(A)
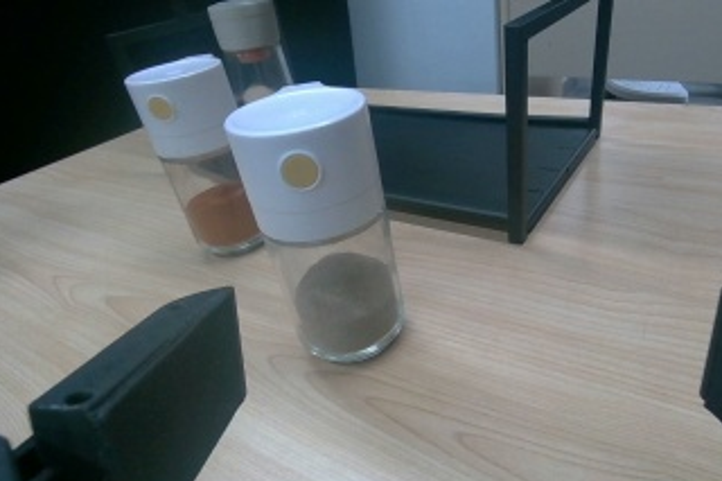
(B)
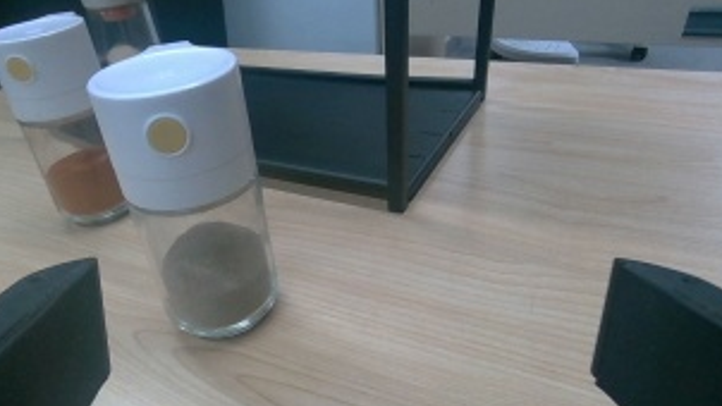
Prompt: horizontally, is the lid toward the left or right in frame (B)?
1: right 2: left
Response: 2

